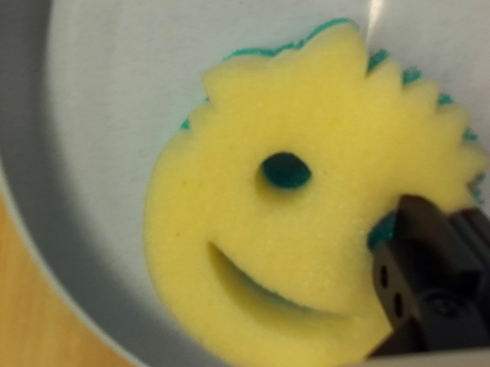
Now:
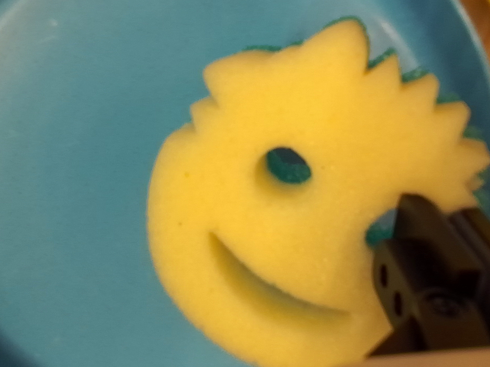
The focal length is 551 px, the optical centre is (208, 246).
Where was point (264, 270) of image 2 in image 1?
moved
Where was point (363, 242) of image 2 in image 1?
moved
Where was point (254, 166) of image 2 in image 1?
moved
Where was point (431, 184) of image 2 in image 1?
moved
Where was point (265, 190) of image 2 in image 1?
moved
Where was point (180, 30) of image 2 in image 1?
out of view
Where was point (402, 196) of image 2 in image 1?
moved
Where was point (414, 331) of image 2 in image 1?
on the gripper
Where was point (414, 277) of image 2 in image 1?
on the gripper
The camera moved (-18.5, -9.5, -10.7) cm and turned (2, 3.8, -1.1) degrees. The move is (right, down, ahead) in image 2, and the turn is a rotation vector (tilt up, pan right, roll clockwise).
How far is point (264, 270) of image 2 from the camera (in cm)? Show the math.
Match in image 1: it moved, so can't triangulate
Depth by eye ≈ 16.0 cm
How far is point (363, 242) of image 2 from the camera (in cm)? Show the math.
Match in image 1: it moved, so can't triangulate
Depth by eye ≈ 15.4 cm
